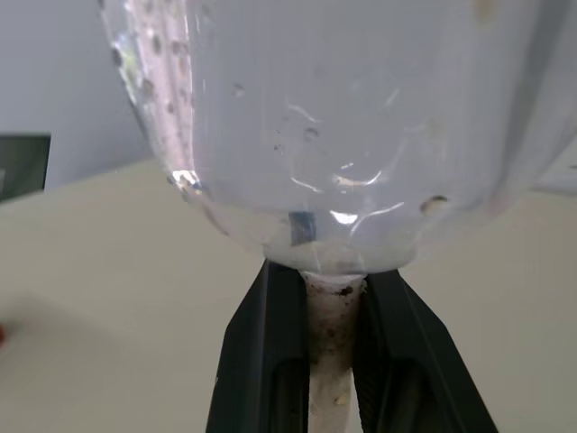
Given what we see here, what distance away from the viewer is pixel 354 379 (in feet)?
0.26

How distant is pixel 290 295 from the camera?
67 mm

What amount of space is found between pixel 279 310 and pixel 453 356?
0.03 meters

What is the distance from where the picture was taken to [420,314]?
6.7 cm

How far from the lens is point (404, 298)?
0.225 ft

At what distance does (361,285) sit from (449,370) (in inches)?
0.82

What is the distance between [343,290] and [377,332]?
0.033 ft

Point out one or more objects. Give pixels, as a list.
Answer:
- bowl [343, 118]

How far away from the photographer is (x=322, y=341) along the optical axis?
0.07 metres

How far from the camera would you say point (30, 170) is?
0.80 metres

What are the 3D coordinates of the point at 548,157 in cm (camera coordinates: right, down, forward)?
(5.7, -1.3, 7.5)

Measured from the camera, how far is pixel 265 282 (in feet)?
0.23

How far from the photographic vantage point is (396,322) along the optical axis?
2.52 inches

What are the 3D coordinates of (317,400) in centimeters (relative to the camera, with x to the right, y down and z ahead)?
(0.8, 4.1, 8.0)
